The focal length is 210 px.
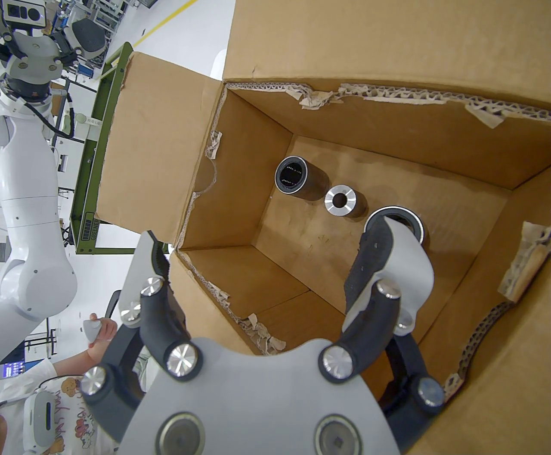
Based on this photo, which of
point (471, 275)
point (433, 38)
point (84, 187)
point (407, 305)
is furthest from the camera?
point (84, 187)

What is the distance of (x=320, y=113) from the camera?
0.20 metres

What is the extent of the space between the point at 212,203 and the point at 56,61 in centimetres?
31.4

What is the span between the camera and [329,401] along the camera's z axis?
0.164 ft

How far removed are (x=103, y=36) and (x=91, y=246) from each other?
0.66 meters

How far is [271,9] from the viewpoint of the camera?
0.574ft

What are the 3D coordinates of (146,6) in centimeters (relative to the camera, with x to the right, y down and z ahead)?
(-177.5, -309.3, 266.5)

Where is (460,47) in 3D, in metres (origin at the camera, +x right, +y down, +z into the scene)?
(0.102, -0.092, 0.095)

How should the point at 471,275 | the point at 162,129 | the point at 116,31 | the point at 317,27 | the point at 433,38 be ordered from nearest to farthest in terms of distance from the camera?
the point at 433,38, the point at 317,27, the point at 471,275, the point at 162,129, the point at 116,31

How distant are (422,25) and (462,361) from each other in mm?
200

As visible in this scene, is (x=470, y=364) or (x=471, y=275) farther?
(x=471, y=275)

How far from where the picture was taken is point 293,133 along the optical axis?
346 mm

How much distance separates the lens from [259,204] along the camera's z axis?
364 mm

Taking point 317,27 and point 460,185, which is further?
point 460,185

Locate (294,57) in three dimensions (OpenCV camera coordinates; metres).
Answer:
(0.021, -0.135, 0.165)

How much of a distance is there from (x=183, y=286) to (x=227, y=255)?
0.277ft

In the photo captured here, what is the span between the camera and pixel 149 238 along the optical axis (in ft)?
0.34

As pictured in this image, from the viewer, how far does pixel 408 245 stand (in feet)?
0.27

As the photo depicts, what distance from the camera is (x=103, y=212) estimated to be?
0.27 metres

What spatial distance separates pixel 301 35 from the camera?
0.16 m

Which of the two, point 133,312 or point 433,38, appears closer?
point 133,312

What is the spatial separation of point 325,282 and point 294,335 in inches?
4.35

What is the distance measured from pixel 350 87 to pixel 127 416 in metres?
0.20
